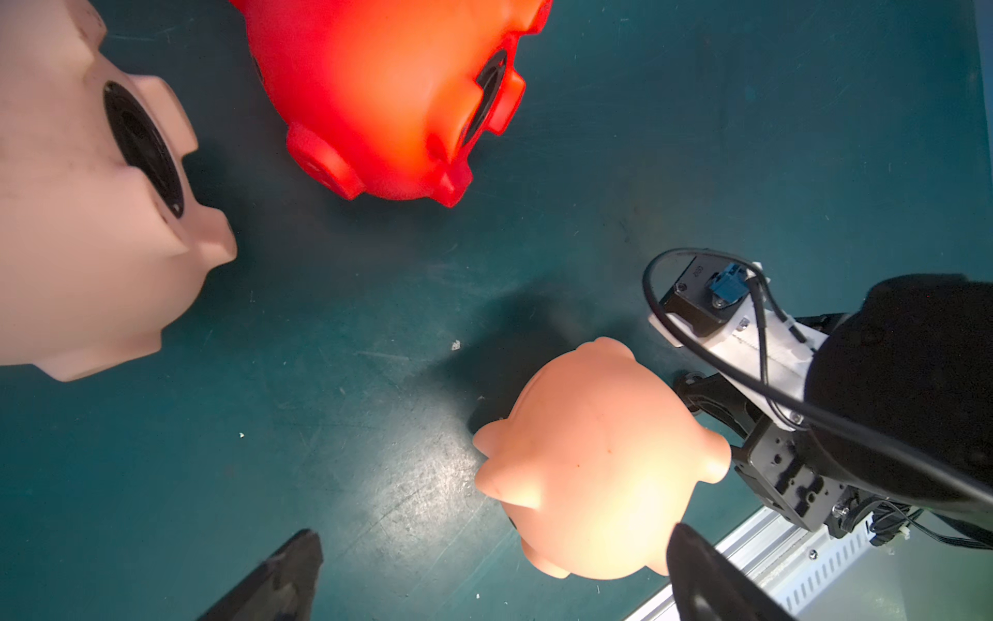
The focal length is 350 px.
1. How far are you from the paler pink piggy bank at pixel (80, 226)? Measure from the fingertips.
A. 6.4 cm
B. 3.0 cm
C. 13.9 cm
C
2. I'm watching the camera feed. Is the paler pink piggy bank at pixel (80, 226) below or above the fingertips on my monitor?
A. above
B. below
A
